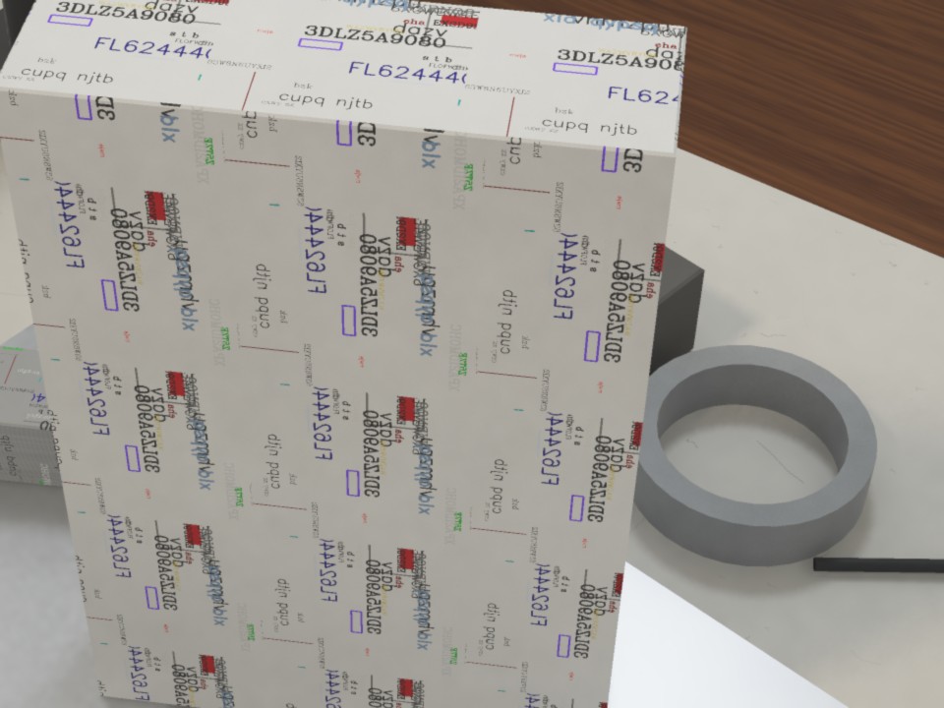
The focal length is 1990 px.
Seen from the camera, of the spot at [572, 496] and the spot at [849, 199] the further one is the spot at [849, 199].
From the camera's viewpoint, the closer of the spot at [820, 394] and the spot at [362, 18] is the spot at [362, 18].
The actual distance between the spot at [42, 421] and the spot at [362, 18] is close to 28.1 cm.
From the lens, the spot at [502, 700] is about 69.0 cm away.
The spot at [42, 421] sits 76.9 cm from the camera.
